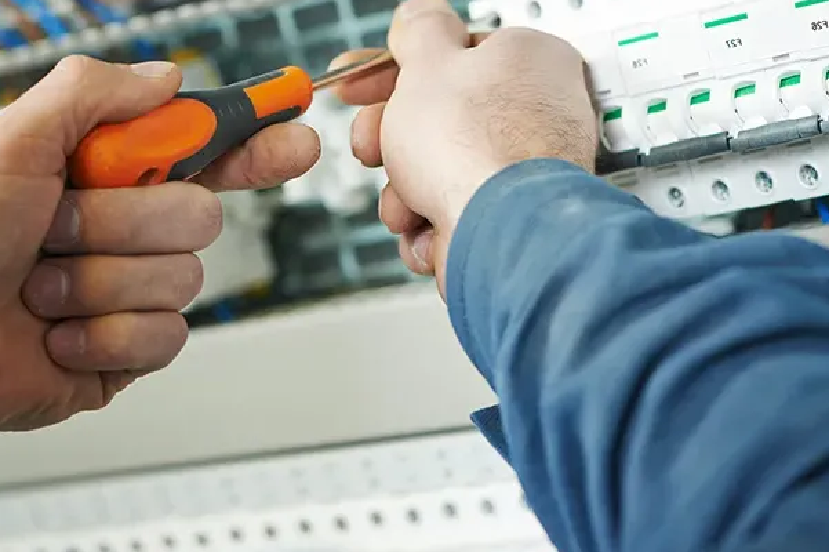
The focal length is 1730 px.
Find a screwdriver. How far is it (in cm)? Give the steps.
Pixel: (197, 127)
Opposite edges: (68, 177), (388, 55)
Apparent span = √((388 - 68)² + (177 - 55)²) = 342 px
Real span ≈ 10.8 cm
Distance from the camera = focal length × real span / apparent span = 1730 × 10.8 / 342 = 54.6 cm
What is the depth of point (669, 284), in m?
0.450
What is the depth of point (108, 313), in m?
0.576
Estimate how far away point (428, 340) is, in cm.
63.1
